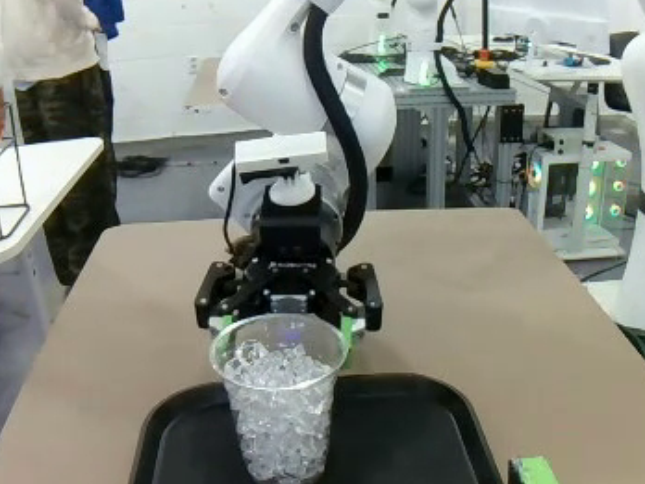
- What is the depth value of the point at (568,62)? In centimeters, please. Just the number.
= 256
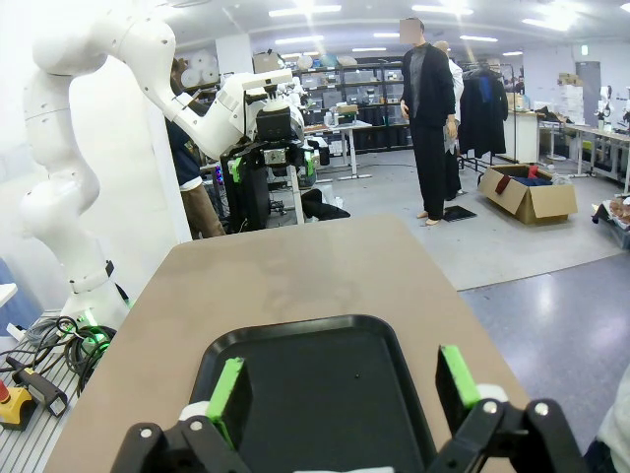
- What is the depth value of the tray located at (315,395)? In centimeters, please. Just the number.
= 38
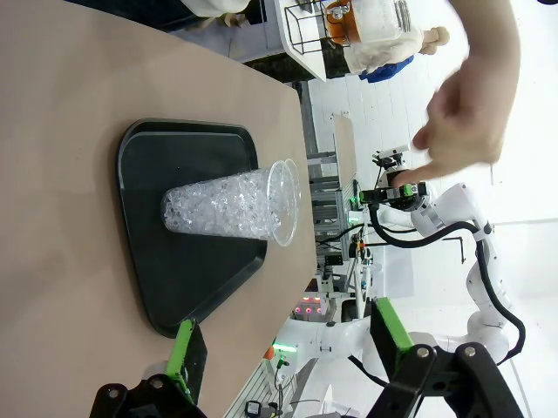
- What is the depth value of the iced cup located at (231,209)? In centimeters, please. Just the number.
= 32
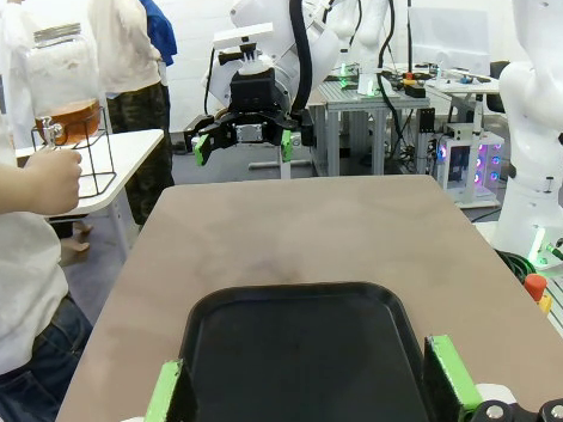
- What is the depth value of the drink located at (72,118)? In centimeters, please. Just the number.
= 81
